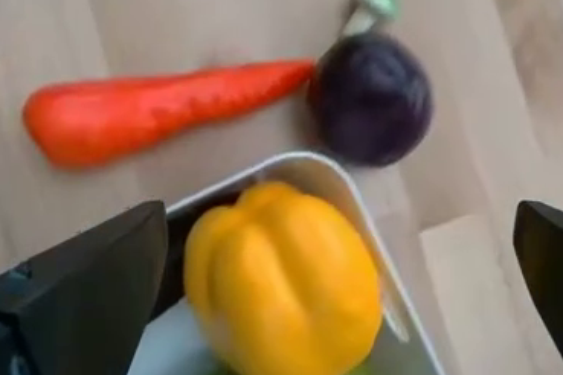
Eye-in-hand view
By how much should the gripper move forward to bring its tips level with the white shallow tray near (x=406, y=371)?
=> 8 centimetres
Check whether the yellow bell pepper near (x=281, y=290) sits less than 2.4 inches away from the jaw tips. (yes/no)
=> no
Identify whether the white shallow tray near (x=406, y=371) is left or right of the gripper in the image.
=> right
